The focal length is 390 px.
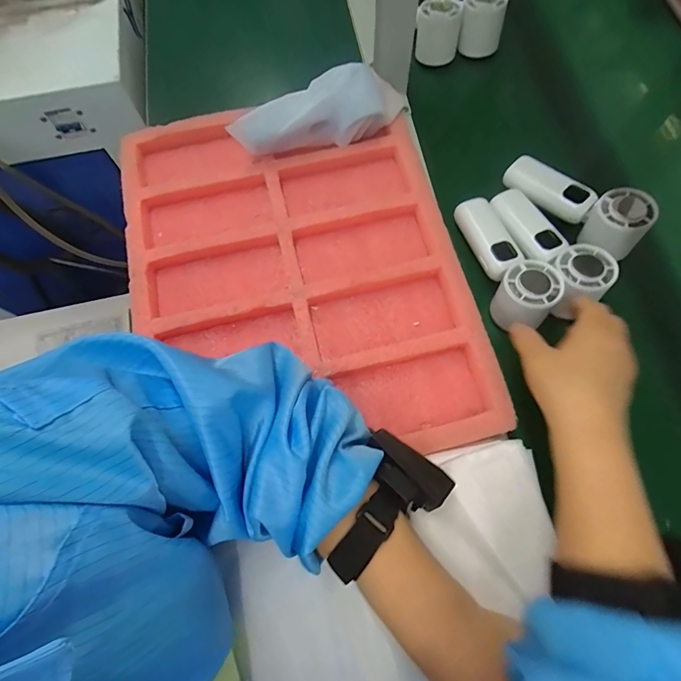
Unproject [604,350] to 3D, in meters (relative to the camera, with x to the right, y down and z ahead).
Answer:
(0.184, 0.007, 0.273)

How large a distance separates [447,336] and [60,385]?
30.0 centimetres

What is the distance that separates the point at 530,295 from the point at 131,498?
35.1cm

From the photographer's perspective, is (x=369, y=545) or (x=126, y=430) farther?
(x=369, y=545)

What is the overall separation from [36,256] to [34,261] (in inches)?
0.62

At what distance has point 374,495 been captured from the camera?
0.287m

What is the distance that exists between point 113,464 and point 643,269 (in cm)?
54.8

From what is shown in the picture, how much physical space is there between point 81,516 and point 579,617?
0.791 feet

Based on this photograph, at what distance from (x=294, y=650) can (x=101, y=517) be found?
251 millimetres

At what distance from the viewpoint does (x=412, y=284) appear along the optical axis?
16.01 inches

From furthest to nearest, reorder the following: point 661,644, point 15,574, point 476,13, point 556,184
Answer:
point 476,13
point 556,184
point 661,644
point 15,574

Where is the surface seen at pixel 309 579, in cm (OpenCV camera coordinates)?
(-2.8, 21.3, 35.0)

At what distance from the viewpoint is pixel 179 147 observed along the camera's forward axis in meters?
0.474

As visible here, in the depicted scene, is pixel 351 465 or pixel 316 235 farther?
pixel 316 235

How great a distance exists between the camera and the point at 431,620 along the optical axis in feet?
0.854

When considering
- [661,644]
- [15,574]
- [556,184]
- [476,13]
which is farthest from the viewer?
[476,13]

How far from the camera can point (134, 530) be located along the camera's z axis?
0.188 metres

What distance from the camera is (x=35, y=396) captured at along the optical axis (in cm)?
18.3

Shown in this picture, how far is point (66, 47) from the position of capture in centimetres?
57.5

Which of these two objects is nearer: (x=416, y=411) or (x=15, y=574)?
(x=15, y=574)

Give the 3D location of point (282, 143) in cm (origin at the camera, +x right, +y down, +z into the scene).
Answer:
(-6.4, -21.9, 43.6)

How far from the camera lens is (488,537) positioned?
0.997ft

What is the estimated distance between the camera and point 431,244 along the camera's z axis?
406 millimetres
